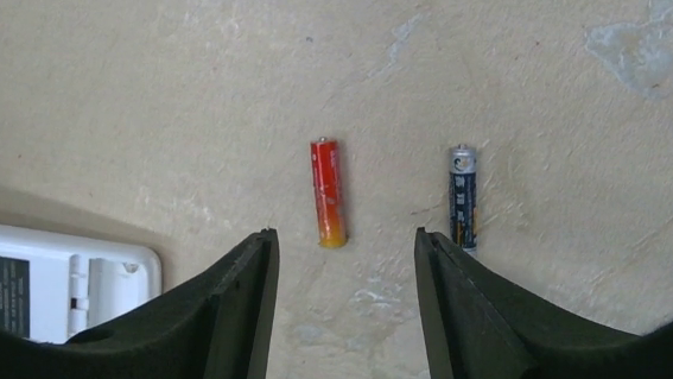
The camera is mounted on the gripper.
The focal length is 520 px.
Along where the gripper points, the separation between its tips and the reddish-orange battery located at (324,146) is 5.2 cm.
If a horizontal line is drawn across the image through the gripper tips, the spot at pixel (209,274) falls below it.
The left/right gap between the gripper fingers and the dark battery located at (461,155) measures 4.1 cm right.
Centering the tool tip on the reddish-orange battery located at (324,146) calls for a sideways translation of 0.9 cm left.
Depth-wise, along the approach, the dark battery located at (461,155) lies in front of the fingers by 4.3 cm.
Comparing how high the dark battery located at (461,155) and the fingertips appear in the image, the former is higher.
